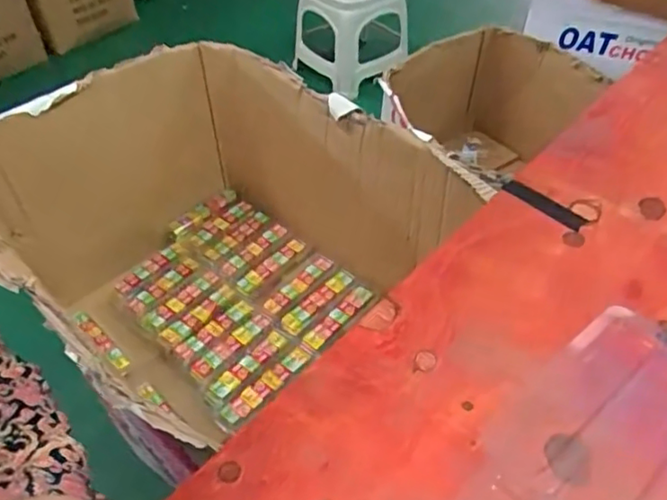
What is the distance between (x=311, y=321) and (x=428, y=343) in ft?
1.430

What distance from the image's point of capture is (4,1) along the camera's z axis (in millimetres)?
1742

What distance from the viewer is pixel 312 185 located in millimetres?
846

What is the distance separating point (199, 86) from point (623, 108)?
1.811 feet

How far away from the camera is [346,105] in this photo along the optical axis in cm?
70.2

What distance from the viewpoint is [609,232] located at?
0.444m

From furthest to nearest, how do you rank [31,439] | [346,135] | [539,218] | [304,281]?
1. [304,281]
2. [346,135]
3. [539,218]
4. [31,439]

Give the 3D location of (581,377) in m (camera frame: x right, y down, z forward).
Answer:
(0.149, 0.077, 0.353)

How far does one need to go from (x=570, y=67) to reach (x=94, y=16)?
1466 mm

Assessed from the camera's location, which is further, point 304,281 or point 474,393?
point 304,281

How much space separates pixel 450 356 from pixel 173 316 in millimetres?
527

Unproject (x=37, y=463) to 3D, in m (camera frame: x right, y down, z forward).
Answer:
(-0.150, 0.108, 0.288)

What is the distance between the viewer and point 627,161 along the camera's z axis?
1.626 feet

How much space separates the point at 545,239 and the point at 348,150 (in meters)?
0.359

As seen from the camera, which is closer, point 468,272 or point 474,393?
point 474,393

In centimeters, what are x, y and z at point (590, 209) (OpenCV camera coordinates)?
(19.8, -3.1, 45.7)

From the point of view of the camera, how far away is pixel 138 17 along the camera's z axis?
85.15 inches

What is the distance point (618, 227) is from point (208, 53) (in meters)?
0.576

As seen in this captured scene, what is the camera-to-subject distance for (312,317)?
0.799m

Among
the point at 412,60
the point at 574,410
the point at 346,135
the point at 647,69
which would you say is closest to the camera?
the point at 574,410

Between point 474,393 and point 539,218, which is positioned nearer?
point 474,393

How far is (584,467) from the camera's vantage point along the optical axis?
0.311 meters

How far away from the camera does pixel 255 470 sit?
0.311 meters
